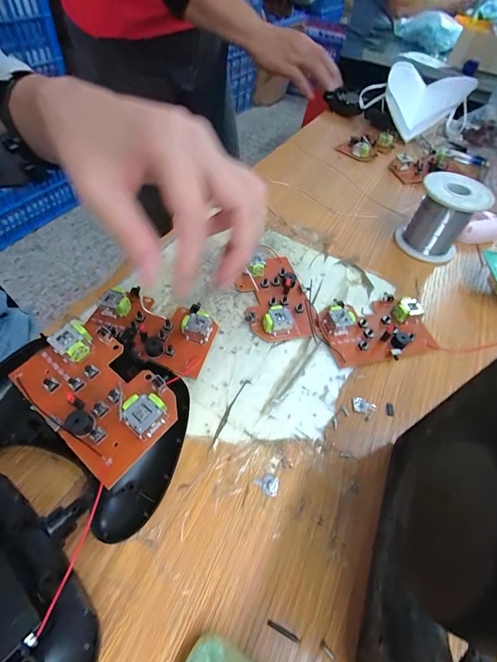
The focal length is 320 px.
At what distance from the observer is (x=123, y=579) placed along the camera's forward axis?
0.507 ft

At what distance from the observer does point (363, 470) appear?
7.75 inches

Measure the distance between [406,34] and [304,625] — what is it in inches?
56.59

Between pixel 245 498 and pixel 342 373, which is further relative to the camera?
pixel 342 373

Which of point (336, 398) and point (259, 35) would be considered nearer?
point (336, 398)

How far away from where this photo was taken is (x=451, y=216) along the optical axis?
11.67 inches

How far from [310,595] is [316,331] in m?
0.162

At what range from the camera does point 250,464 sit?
192 mm

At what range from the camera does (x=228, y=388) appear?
22.0cm

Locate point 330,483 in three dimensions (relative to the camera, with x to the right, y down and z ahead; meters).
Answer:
(0.048, 0.090, 0.190)

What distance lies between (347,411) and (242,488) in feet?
0.282

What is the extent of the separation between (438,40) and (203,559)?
1.407 meters

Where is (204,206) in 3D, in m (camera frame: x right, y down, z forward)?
(-0.021, -0.060, 0.155)

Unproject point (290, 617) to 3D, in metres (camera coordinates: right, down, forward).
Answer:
(0.020, 0.134, 0.152)

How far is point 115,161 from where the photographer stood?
151 millimetres

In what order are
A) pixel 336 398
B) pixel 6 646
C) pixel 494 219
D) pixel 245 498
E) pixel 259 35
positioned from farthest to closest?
1. pixel 259 35
2. pixel 494 219
3. pixel 336 398
4. pixel 245 498
5. pixel 6 646

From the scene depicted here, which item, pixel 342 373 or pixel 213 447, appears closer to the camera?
pixel 213 447

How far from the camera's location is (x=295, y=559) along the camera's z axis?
0.165 meters

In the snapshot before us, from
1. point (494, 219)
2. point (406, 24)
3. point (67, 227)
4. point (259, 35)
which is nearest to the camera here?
point (494, 219)

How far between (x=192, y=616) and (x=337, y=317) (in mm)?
196

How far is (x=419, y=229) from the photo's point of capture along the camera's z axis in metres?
0.324

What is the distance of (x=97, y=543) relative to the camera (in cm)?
16.1

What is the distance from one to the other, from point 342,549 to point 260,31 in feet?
2.104
